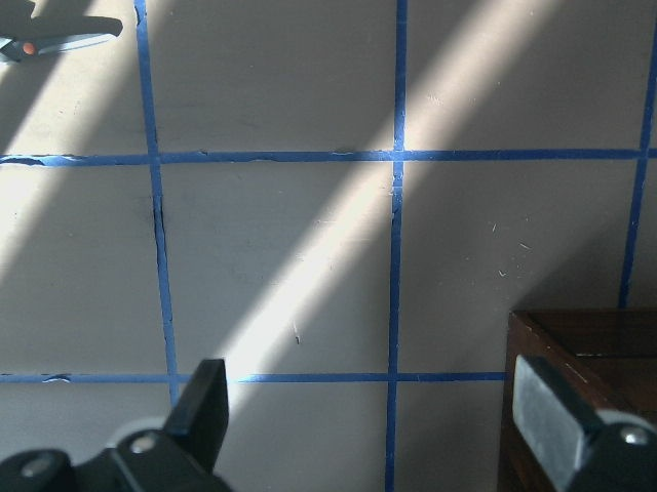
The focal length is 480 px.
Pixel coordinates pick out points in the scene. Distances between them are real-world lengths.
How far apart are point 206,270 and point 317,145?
170 mm

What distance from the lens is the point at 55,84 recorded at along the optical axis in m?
0.45

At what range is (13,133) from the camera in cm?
46.0

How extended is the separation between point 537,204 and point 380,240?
0.16m

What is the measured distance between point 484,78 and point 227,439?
46.2 centimetres

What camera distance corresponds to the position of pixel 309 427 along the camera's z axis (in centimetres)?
53.1

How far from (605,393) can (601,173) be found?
0.23 m

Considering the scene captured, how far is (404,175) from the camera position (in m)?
0.47

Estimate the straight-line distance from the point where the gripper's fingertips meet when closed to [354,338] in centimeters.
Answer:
35.4

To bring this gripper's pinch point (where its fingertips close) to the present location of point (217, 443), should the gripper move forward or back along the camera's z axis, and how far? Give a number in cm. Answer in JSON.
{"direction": "back", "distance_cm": 2.9}

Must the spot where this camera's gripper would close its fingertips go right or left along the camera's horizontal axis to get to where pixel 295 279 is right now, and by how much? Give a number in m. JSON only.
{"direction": "left", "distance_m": 0.054}

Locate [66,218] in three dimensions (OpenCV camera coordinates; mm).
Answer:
(-271, -26, 479)

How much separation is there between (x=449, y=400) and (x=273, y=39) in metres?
0.41

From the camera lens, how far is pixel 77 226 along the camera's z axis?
481mm

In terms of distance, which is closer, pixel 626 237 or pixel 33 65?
pixel 33 65

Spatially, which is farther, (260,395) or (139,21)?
(260,395)

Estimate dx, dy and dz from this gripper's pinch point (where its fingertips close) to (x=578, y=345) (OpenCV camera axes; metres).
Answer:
(0.195, 0.048, 0.251)

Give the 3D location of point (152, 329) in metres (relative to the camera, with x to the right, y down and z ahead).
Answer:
(-0.195, 0.090, 0.506)

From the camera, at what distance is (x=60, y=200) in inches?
18.72

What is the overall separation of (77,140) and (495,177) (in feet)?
1.33

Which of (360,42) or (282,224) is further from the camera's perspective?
(282,224)

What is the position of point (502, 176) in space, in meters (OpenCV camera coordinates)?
(0.161, -0.066, 0.468)

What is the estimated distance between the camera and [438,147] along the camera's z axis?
0.46m

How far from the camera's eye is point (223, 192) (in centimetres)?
47.3

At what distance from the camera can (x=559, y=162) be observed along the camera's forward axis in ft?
1.52
